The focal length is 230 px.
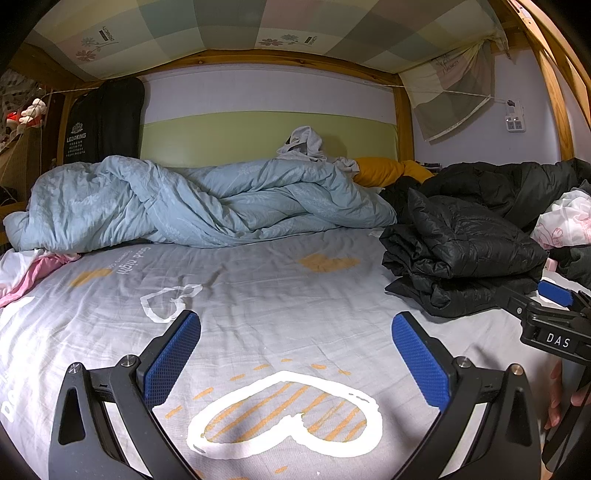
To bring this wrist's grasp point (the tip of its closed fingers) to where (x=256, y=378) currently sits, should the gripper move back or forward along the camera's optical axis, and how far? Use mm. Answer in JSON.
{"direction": "forward", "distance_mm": 58}

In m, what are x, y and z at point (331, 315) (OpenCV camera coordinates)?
(0.051, 0.092, 0.293)

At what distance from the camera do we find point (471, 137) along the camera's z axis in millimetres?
757

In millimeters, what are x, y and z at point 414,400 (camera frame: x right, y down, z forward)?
(103, 132, 140)

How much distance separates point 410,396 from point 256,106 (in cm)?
118.9

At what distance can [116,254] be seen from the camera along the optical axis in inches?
21.99

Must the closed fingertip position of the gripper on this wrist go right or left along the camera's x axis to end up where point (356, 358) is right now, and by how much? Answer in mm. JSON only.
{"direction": "right", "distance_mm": 65}

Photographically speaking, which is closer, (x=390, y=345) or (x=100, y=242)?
(x=390, y=345)

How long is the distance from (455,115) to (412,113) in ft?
1.40

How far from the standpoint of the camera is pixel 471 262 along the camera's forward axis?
0.21 meters

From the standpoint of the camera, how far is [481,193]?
408 millimetres

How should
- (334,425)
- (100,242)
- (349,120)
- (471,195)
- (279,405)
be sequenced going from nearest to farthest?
1. (334,425)
2. (279,405)
3. (471,195)
4. (100,242)
5. (349,120)

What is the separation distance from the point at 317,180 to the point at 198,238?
429 mm

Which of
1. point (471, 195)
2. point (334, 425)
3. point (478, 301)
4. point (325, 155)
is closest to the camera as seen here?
point (334, 425)

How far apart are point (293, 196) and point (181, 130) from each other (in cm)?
68.1

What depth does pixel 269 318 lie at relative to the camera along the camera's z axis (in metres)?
0.30

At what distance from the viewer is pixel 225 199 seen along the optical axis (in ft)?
2.31

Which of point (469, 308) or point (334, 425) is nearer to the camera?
point (334, 425)

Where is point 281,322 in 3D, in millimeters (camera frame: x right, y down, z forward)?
(-16, 99, 286)

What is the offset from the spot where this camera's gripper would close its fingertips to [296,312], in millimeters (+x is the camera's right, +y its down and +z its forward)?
(4, 57, 177)

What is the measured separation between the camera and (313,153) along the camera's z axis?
921mm

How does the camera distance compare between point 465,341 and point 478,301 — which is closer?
point 465,341

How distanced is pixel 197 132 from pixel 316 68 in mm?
716

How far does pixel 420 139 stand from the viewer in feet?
3.62

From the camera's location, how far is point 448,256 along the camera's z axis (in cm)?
22.1

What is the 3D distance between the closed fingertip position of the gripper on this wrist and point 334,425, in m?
0.11

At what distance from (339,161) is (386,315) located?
2.953 feet
